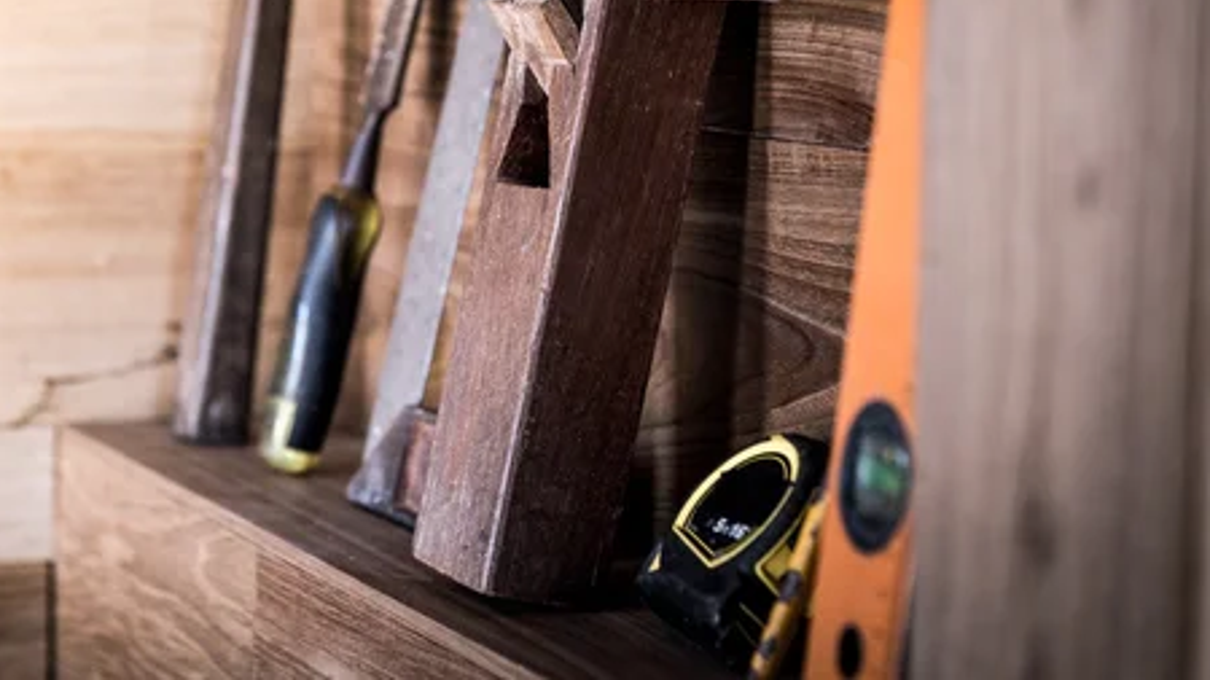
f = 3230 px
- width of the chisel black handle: 0.03 m.
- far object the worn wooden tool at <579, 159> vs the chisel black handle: The chisel black handle.
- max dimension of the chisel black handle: 0.12 m.
